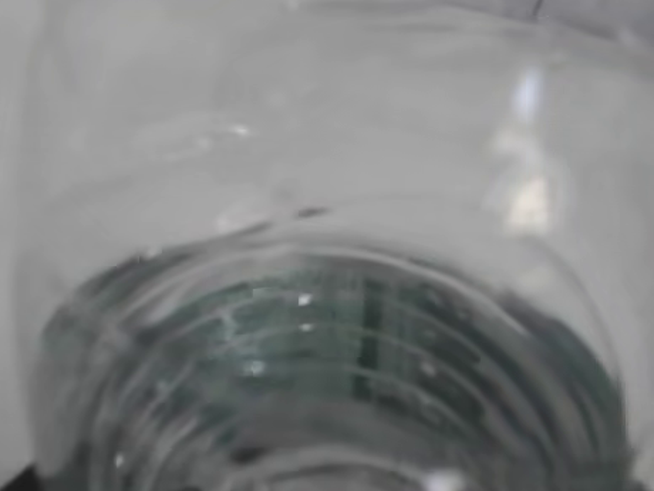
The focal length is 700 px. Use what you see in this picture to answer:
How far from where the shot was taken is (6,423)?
0.172m

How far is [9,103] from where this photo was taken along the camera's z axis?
0.312 meters

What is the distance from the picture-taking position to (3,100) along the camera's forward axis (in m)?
0.313

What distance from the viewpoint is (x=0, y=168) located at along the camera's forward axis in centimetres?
26.6
